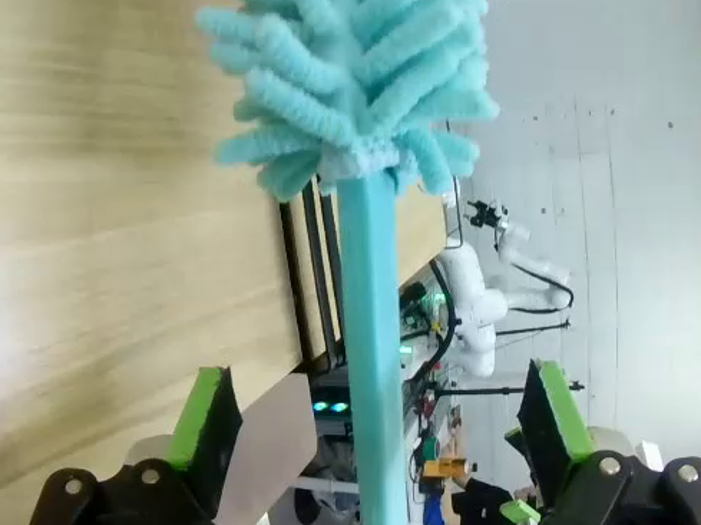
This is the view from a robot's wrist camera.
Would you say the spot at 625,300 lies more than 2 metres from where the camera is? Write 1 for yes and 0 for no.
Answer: 1
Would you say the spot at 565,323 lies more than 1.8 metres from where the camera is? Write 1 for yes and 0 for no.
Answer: 1
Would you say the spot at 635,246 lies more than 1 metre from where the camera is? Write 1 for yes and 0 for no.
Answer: 1
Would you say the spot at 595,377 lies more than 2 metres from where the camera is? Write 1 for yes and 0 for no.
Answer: 1
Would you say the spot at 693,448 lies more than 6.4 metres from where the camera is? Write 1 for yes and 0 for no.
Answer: 0
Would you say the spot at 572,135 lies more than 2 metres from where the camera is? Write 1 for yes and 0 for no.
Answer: 1
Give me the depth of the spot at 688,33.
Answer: 2.54 metres.
